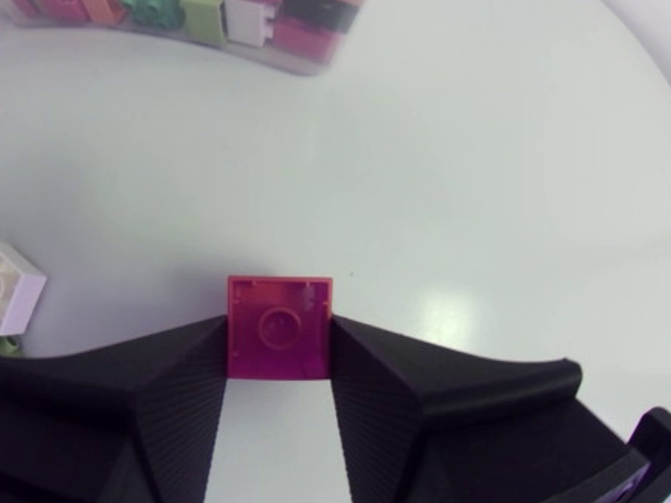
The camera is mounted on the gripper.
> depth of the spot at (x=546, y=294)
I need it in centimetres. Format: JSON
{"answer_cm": 17.4}
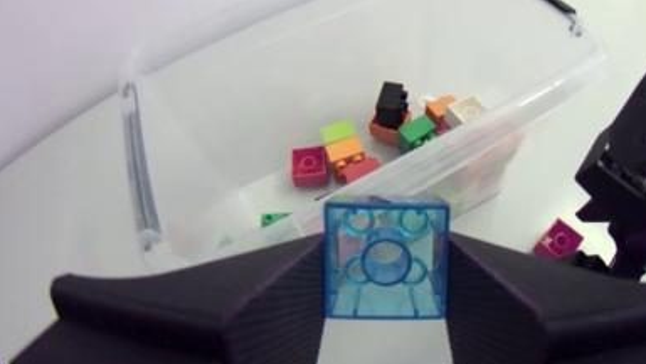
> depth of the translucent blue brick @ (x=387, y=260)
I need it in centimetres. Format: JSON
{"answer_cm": 9.7}
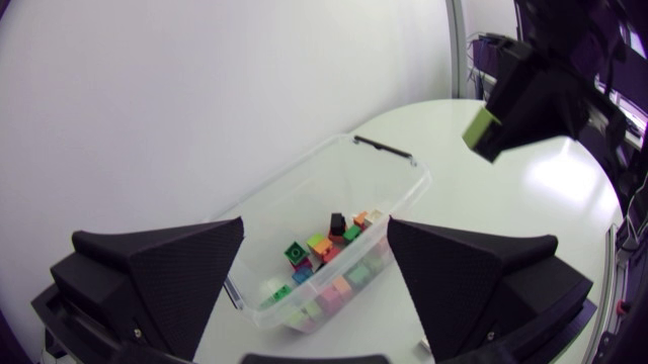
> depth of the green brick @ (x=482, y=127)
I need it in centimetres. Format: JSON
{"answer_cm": 13.1}
